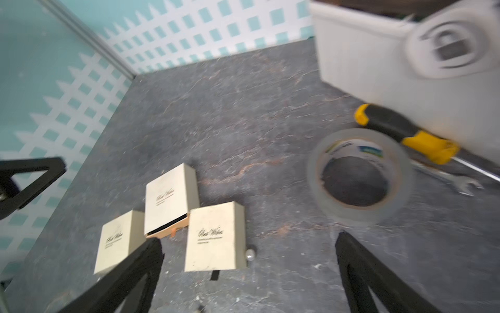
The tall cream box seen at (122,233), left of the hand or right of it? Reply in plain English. The side of the gripper that the tall cream box seen at (122,233) is on is the left.
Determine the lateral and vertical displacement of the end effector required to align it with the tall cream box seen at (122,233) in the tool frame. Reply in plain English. The alignment correction needed for the tall cream box seen at (122,233) in the gripper's own frame is 9.1 inches to the left and 7.2 inches down.
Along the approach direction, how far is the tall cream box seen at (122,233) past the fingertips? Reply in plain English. The remaining forward travel before the fingers are even with the tall cream box seen at (122,233) is 6.4 inches.
